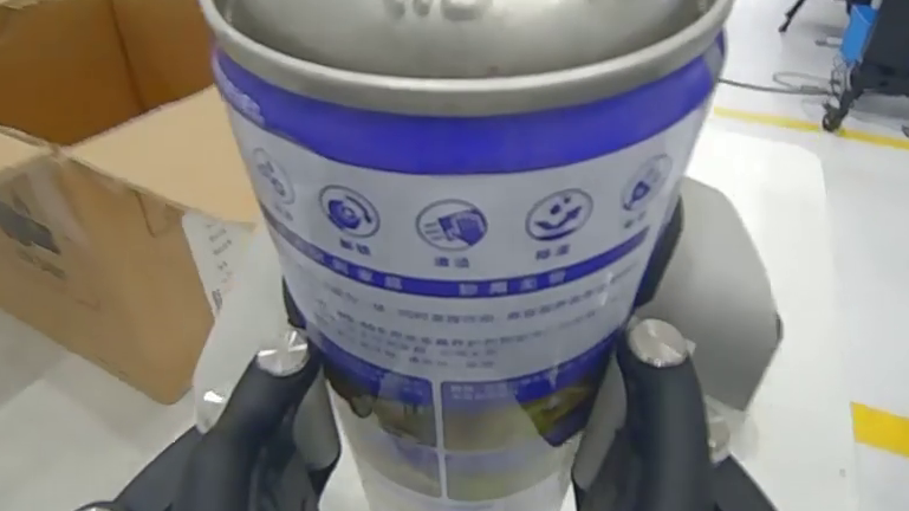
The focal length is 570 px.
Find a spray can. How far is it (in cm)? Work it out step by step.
Pixel: (468, 224)
Edges: (221, 89), (712, 89)
Span in the image = 712 - 221 = 491 px
Real span ≈ 5.4 cm
Depth = focal length · real span / span in the image = 570 · 5.4 / 491 = 6.3 cm
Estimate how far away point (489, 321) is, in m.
0.071
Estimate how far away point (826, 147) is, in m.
2.023
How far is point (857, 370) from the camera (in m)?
1.146
